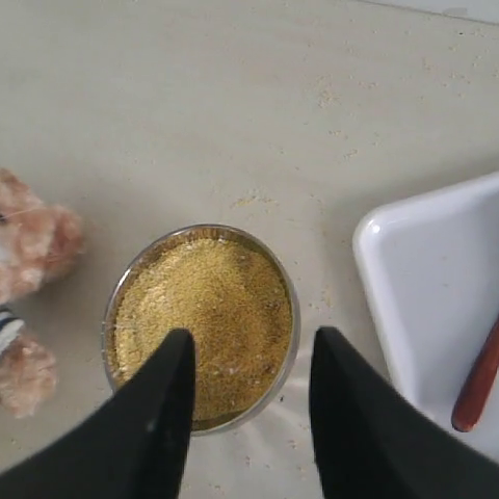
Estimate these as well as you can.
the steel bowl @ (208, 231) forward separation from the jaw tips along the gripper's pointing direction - 9.5 inches
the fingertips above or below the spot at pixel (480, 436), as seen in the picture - above
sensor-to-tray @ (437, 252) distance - 14.5 inches
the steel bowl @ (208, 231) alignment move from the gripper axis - 1.2 inches to the left, then 2.3 inches down
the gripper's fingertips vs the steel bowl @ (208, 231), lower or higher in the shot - lower
